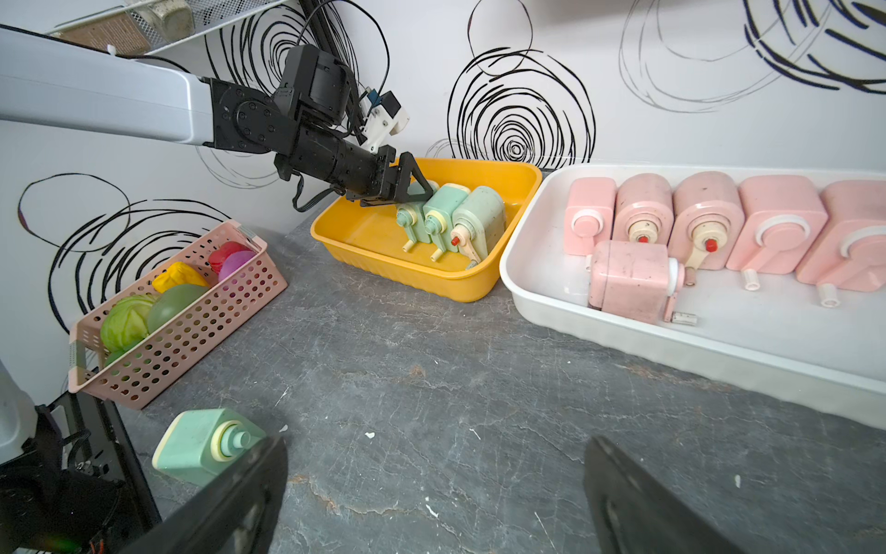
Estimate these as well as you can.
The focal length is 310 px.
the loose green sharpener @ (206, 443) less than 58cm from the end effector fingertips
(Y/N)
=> Y
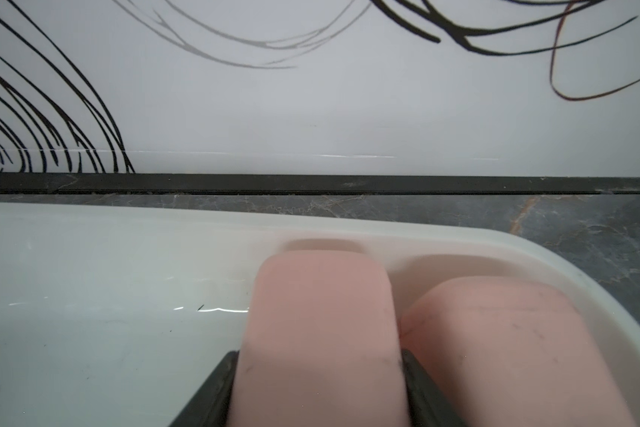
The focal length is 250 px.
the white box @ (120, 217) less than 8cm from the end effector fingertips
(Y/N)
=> N
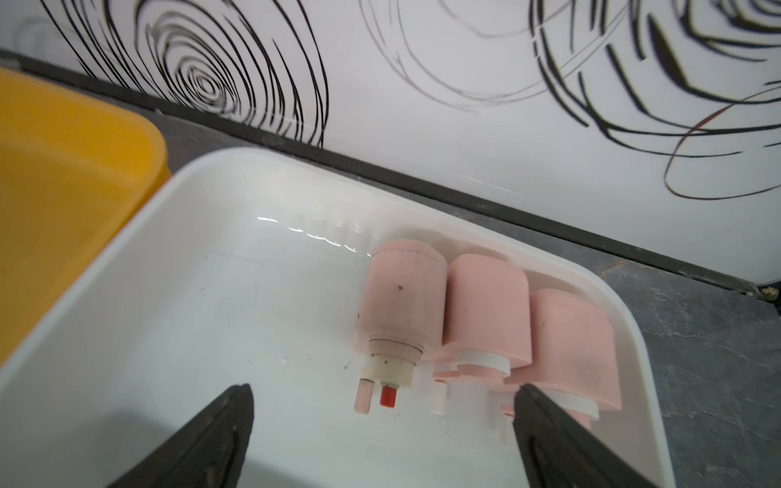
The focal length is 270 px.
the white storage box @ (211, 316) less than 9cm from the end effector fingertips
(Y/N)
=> N
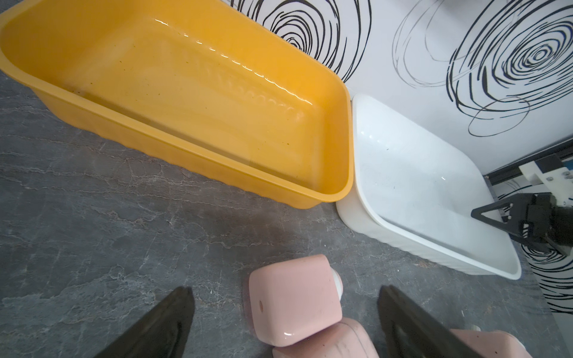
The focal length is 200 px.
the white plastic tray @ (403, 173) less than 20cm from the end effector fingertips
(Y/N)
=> N
